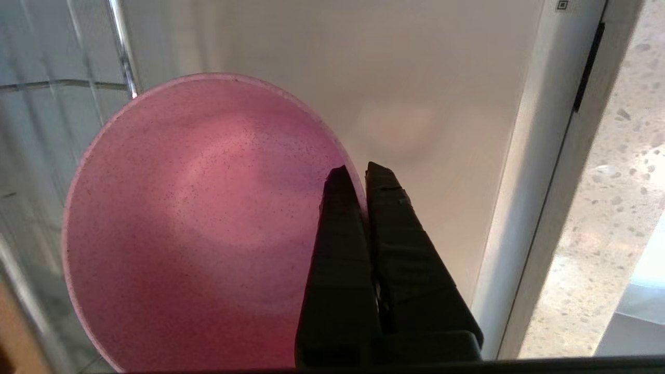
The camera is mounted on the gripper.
### Need depth of the spot at pixel x=144, y=82 from the camera.
A. 565 mm
B. 64 mm
C. 133 mm
D. 274 mm
D.

### Estimate how far from the lens the spot at pixel x=143, y=82 is.
A. 168 mm
B. 275 mm
B.

### Report the point-to-point distance between the spot at pixel x=144, y=82 and the spot at pixel x=143, y=82.
1 mm

